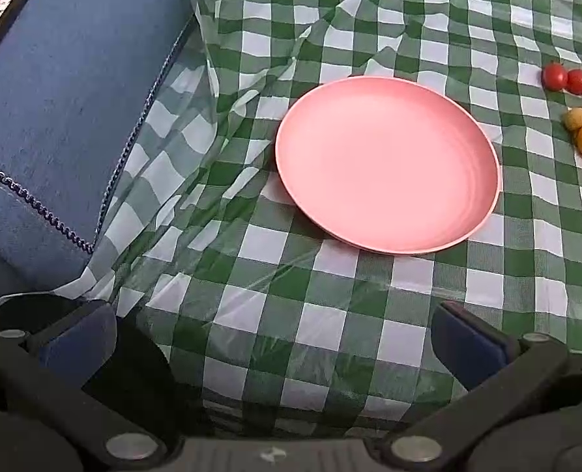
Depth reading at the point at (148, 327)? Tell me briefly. 34.9 cm or so.
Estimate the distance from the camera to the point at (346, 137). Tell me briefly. Around 43.7 cm.
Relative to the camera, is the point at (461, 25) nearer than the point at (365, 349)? No.
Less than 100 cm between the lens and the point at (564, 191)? Yes.
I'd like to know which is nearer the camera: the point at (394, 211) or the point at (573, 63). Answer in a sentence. The point at (394, 211) sits closer.
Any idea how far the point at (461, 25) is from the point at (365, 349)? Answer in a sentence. My estimate is 43.0 cm.
